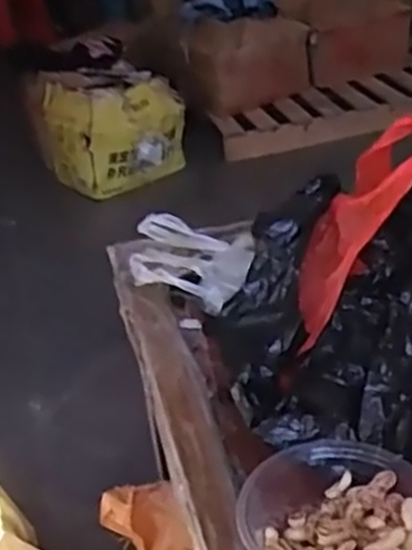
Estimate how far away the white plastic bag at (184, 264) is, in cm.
81.4
